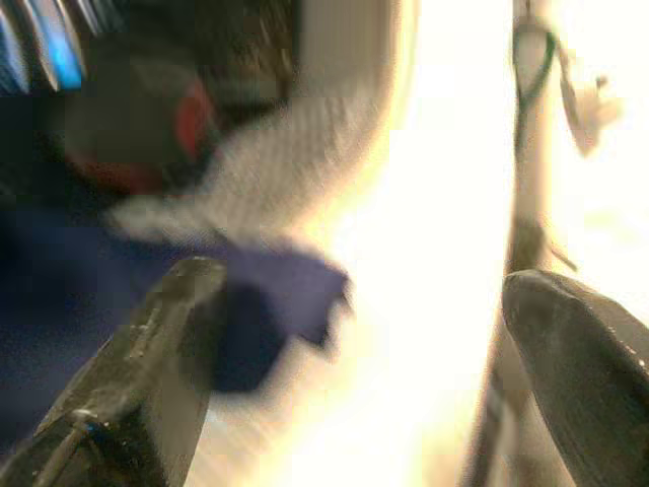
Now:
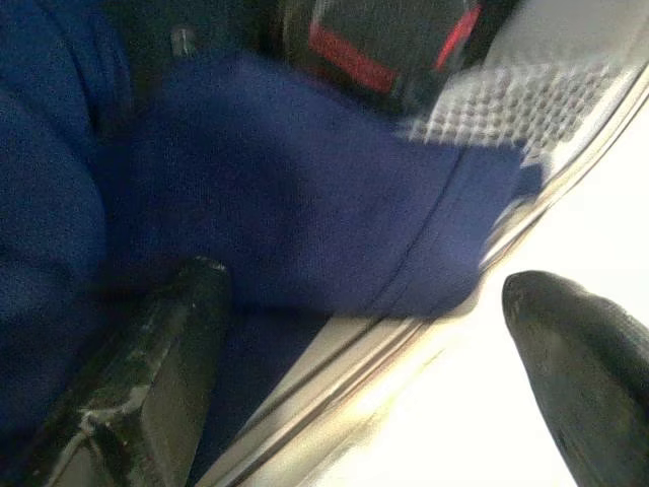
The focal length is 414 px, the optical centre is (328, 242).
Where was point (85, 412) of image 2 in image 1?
on the gripper
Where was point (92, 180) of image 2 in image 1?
out of view
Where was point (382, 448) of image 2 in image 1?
hidden
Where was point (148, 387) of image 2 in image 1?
on the gripper
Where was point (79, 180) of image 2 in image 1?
out of view
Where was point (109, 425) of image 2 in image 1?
on the gripper
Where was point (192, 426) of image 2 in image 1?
on the gripper
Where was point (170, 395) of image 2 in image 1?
on the gripper
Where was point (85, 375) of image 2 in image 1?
on the gripper
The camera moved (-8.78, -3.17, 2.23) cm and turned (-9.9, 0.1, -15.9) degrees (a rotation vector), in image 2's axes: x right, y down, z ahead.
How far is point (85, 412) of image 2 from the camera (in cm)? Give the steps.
Same point in image 1: it moves with the camera, so can't triangulate
Estimated depth ≈ 5.4 cm
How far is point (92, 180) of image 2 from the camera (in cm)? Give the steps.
Same point in image 1: out of view, so can't triangulate
Estimated depth ≈ 9.1 cm
